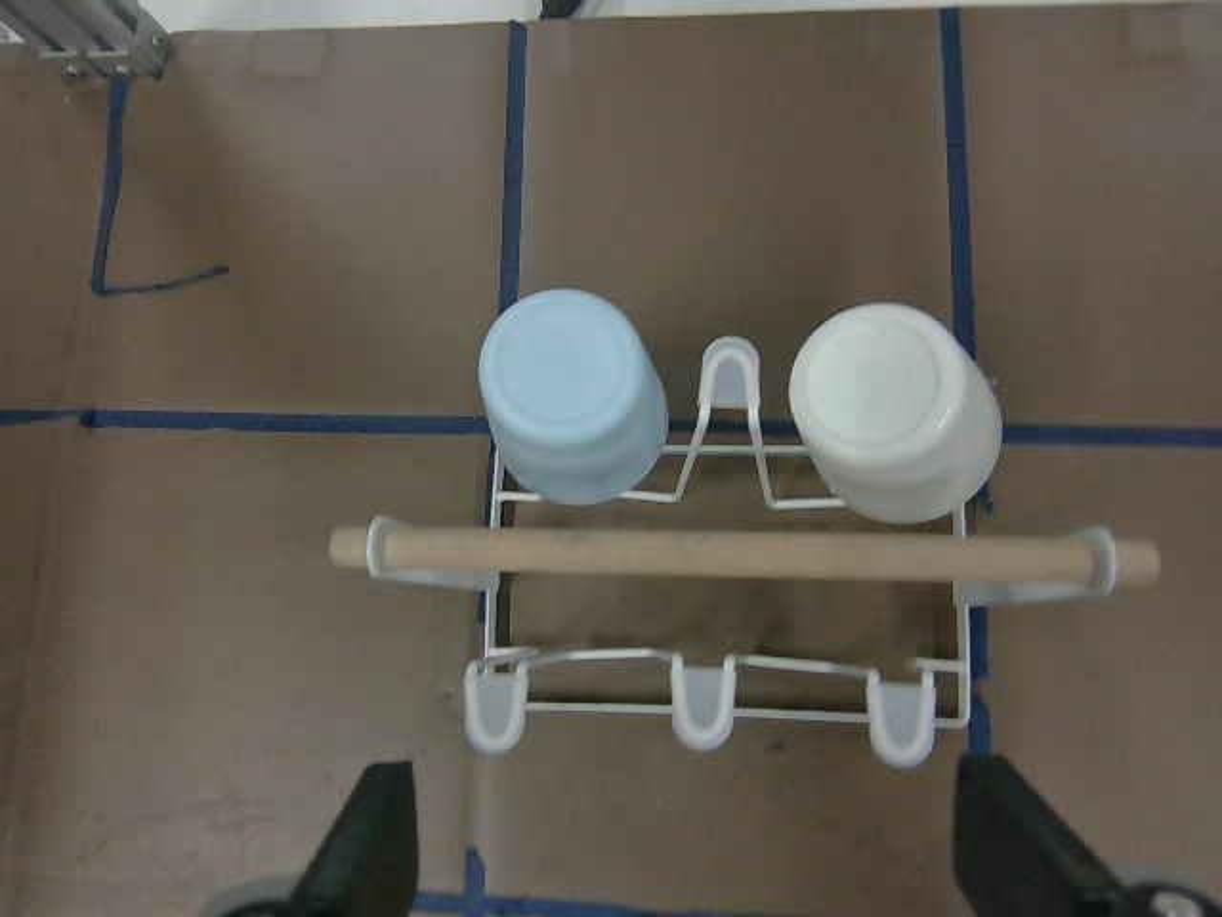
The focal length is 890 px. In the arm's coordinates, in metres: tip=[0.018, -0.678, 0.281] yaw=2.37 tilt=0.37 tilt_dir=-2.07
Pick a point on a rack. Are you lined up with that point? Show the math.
Rack: at (726, 711)
Where the gripper would land: (699, 737)
Offset right in the picture ≈ 0.009 m
Offset up in the picture ≈ 0.007 m
Picture right, in the arm's axes = (cos(yaw), sin(yaw)) = (cos(2.37), sin(2.37)) = (-0.717, 0.697)
Picture up, in the arm's axes = (-sin(yaw), cos(yaw)) = (-0.697, -0.717)
Move = offset right * picture right + offset up * picture up = 0.009 * (-0.717, 0.697) + 0.007 * (-0.697, -0.717) = (-0.011, 0.001) m
Goal = tip + move = (0.018, -0.678) + (-0.011, 0.001) = (0.007, -0.677) m
Length of the move = sqrt((-0.011)^2 + 0.001^2) = 0.011 m
Lined up (within 0.02 m)? 0.011 < 0.02, so yes
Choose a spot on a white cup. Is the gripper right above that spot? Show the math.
White cup: at (894, 413)
Where the gripper would land: (699, 737)
Offset right in the picture ≈ 0.069 m
Offset up in the picture ≈ 0.102 m
Picture right, in the arm's axes = (cos(yaw), sin(yaw)) = (cos(2.37), sin(2.37)) = (-0.717, 0.697)
Picture up, in the arm's axes = (-sin(yaw), cos(yaw)) = (-0.697, -0.717)
Move = offset right * picture right + offset up * picture up = 0.069 * (-0.717, 0.697) + 0.102 * (-0.697, -0.717) = (-0.121, -0.025) m
Goal = tip + move = (0.018, -0.678) + (-0.121, -0.025) = (-0.103, -0.703) m
Length of the move = sqrt((-0.121)^2 + (-0.025)^2) = 0.124 m
Lined up (within 0.02 m)? 0.124 >= 0.02, so no
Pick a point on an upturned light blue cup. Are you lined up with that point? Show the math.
Upturned light blue cup: at (568, 392)
Where the gripper would land: (699, 737)
Offset right in the picture ≈ -0.039 m
Offset up in the picture ≈ 0.114 m
Picture right, in the arm's axes = (cos(yaw), sin(yaw)) = (cos(2.37), sin(2.37)) = (-0.717, 0.697)
Picture up, in the arm's axes = (-sin(yaw), cos(yaw)) = (-0.697, -0.717)
Move = offset right * picture right + offset up * picture up = -0.039 * (-0.717, 0.697) + 0.114 * (-0.697, -0.717) = (-0.051, -0.109) m
Goal = tip + move = (0.018, -0.678) + (-0.051, -0.109) = (-0.033, -0.787) m
Length of the move = sqrt((-0.051)^2 + (-0.109)^2) = 0.120 m
Lined up (within 0.02 m)? 0.120 >= 0.02, so no
